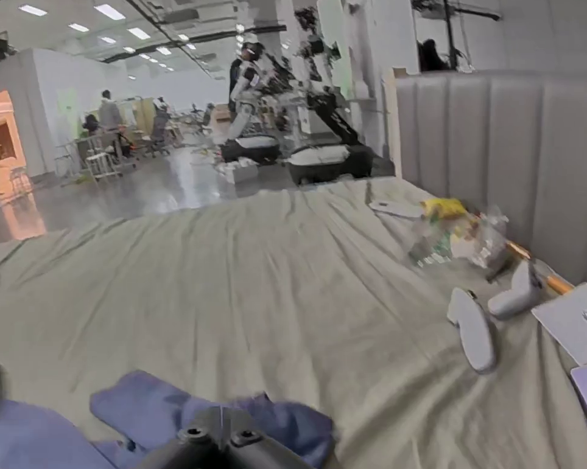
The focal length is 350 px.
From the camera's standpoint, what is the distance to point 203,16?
6.923 metres

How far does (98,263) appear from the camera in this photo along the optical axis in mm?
738

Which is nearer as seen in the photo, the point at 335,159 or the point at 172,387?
the point at 172,387

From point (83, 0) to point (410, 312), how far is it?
8.615 m

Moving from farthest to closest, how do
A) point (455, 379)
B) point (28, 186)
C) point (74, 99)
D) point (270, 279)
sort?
point (74, 99) → point (28, 186) → point (270, 279) → point (455, 379)

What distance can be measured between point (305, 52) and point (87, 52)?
652.5cm

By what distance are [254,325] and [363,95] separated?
11.789ft

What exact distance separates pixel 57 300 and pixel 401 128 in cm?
110.1

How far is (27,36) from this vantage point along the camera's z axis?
17.483ft

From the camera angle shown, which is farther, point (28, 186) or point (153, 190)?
point (28, 186)

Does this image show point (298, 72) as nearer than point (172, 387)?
No

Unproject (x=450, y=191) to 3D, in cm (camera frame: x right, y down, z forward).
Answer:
(42.6, -11.8, 88.3)

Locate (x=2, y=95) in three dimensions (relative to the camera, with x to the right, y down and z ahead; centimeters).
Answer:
(-595.7, -321.5, 517.1)

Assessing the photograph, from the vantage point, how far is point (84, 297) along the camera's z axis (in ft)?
1.915

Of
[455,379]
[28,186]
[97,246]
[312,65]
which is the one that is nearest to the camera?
[455,379]

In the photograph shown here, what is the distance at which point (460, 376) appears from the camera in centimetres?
36.9

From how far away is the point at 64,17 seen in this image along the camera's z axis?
5532 mm

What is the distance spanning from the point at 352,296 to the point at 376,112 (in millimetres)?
3528

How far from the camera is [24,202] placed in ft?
14.915

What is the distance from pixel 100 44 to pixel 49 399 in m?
8.380

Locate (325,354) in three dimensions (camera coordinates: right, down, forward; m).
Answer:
(0.044, 0.152, 0.426)

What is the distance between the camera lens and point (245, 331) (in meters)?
0.476

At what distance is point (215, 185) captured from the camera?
3.663m
